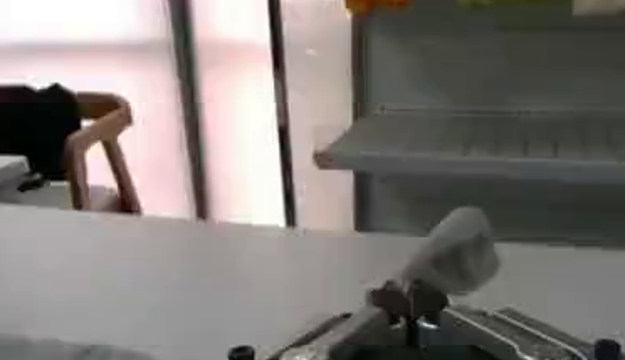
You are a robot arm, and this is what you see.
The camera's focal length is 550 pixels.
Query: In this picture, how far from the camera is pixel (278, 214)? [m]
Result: 1.93
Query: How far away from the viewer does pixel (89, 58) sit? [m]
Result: 2.08
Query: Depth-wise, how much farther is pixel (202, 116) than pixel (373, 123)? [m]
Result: 0.62
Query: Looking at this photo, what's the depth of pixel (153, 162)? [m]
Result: 2.10
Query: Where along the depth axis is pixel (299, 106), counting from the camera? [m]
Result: 1.76
